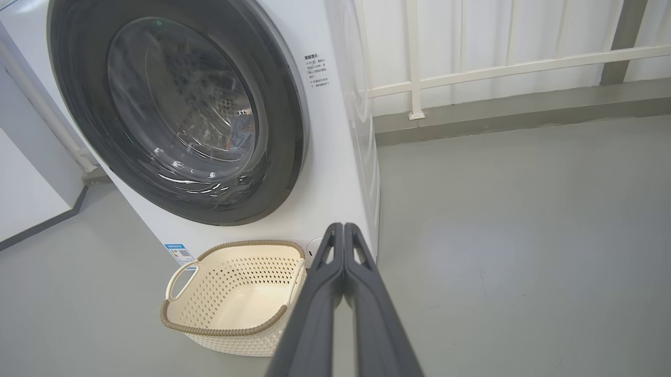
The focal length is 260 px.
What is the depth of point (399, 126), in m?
1.200
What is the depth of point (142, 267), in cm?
84.7
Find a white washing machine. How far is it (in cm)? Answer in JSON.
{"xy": [194, 123], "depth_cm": 56.5}
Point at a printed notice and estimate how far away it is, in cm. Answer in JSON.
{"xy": [315, 63], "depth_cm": 37.6}
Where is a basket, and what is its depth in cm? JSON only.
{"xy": [229, 309], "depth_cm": 62.9}
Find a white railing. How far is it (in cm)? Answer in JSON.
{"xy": [474, 75], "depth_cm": 111.6}
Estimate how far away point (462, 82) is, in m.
1.196
